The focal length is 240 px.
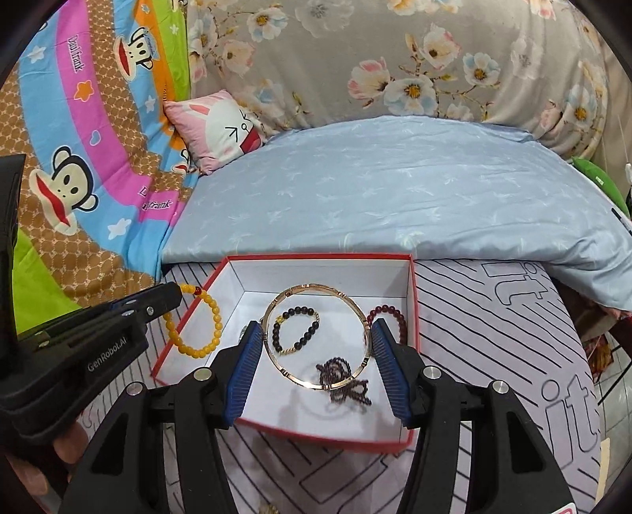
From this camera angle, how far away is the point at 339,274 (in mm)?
277

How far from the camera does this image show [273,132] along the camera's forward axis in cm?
98.7

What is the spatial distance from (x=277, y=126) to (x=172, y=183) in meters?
0.600

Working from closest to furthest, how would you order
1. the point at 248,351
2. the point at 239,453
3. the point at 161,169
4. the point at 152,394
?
the point at 152,394, the point at 248,351, the point at 239,453, the point at 161,169

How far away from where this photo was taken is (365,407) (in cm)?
19.1

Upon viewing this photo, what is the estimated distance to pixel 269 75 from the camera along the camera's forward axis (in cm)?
77.1

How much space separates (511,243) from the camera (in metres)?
0.266

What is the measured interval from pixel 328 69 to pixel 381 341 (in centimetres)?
102.1

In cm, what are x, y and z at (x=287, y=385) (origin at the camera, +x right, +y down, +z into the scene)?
(-3.0, 11.9, 22.3)

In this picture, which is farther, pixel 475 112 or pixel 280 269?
pixel 475 112

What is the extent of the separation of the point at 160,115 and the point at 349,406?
971 mm

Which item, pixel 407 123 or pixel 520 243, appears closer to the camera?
pixel 520 243

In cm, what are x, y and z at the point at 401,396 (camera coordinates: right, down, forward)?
(2.9, 4.5, 7.3)

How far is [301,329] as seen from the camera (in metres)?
0.272

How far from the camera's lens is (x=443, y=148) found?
22.97 inches

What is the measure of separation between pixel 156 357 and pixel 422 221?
42.6 centimetres

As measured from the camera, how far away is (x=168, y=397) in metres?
0.065

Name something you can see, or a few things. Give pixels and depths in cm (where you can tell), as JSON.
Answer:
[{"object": "blue quilt", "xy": [395, 198], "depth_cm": 39.7}, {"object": "pink bunny pillow", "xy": [225, 131], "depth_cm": 77.4}, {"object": "gold bangle", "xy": [316, 336]}, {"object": "red box", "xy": [284, 429]}]
